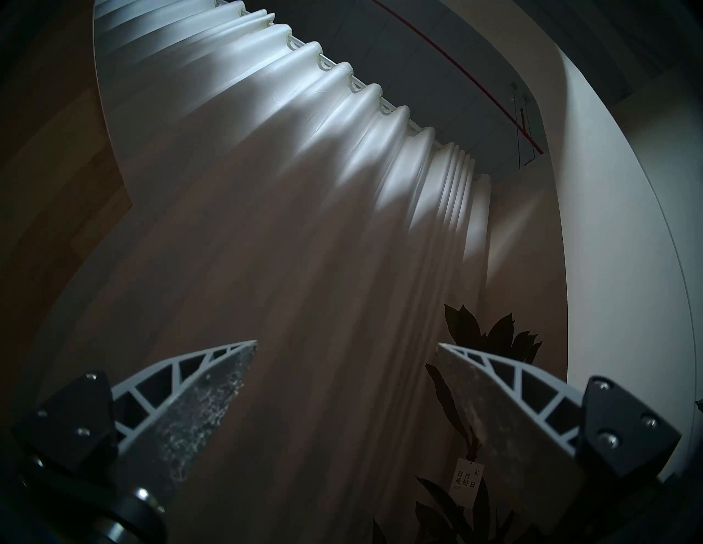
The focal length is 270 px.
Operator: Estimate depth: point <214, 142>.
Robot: 1.010 m.
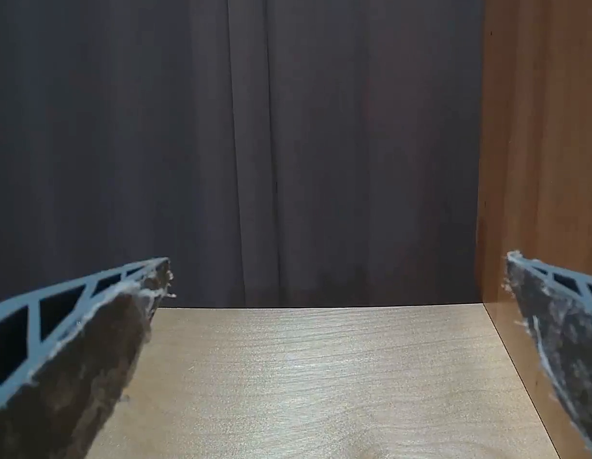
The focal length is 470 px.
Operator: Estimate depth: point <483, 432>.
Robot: 0.297 m.
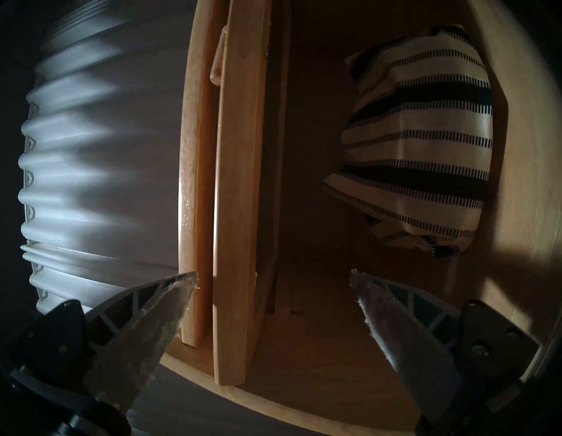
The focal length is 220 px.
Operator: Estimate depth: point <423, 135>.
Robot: 0.123 m.
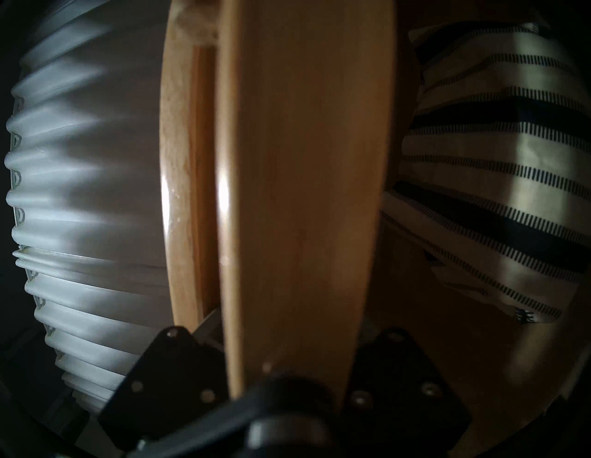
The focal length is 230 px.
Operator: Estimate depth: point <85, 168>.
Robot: 0.897 m.
